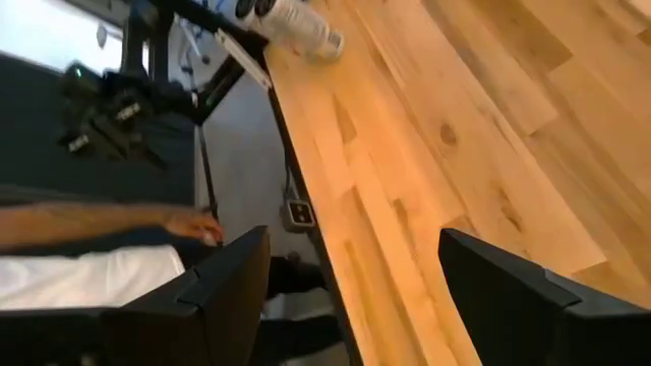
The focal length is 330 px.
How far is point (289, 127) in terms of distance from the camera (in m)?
0.65

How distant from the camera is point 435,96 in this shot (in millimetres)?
449

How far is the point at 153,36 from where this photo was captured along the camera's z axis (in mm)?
845

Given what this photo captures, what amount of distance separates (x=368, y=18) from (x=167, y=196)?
2.28 m

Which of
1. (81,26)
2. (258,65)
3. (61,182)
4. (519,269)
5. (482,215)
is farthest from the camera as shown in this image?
(81,26)

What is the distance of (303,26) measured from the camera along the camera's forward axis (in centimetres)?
51.0

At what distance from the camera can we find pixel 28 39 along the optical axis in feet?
7.58

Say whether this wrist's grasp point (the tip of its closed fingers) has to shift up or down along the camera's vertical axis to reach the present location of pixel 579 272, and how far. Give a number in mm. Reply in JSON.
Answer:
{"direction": "down", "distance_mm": 69}

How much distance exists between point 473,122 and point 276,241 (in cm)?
160.0

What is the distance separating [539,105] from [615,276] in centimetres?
18.6

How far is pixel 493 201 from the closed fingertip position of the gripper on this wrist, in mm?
321

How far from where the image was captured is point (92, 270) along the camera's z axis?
0.65 m

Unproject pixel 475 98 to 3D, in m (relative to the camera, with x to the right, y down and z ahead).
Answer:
(0.180, -0.106, 0.413)

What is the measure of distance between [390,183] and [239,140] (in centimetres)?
201.6

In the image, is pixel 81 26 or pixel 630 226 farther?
pixel 81 26

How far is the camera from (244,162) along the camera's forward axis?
88.45 inches

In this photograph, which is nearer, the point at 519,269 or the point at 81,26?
the point at 519,269

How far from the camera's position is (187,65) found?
3.20 m

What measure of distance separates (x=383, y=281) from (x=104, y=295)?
1.766ft

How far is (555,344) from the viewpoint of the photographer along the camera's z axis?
0.196 ft

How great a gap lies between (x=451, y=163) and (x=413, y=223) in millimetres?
92

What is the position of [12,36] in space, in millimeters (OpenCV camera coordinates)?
(-2192, -1006, 2251)

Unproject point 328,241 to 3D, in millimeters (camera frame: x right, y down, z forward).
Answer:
(-7, 94, 533)

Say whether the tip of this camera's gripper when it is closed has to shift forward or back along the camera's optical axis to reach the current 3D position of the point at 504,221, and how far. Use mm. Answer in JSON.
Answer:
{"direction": "forward", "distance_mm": 260}

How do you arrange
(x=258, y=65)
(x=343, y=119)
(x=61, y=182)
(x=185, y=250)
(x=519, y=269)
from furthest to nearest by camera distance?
(x=61, y=182)
(x=185, y=250)
(x=258, y=65)
(x=343, y=119)
(x=519, y=269)

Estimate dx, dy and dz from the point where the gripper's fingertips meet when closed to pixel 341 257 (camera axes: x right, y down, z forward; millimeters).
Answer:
(4, 97, 402)

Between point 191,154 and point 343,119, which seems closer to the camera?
point 343,119
